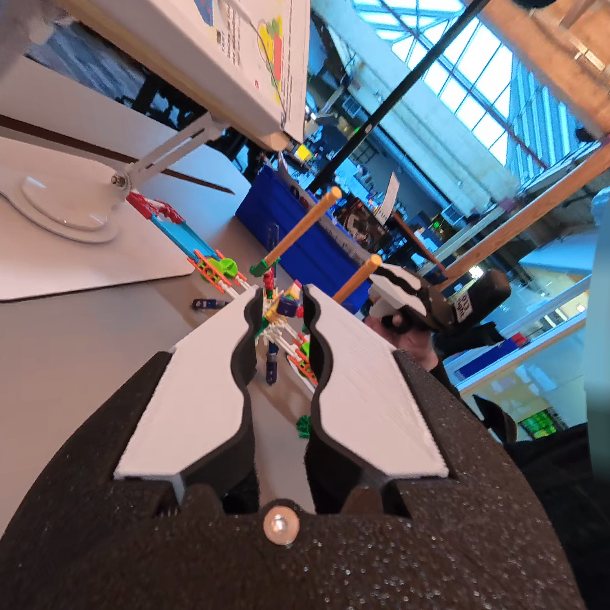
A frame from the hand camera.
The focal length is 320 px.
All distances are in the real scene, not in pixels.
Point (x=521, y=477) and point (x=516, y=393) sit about 491.2cm from each other.
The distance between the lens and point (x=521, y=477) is 6.2cm.
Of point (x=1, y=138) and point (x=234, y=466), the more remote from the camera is point (x=1, y=138).
